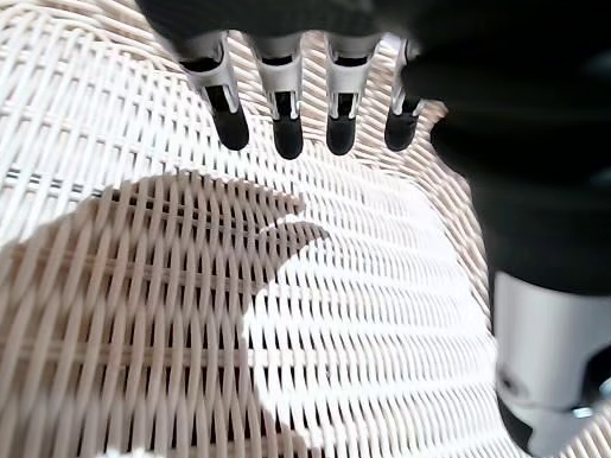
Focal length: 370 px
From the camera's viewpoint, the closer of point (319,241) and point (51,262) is point (51,262).
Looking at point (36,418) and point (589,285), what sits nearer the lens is point (589,285).
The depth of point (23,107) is 13.2 cm.
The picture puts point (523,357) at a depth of 6.6 cm.
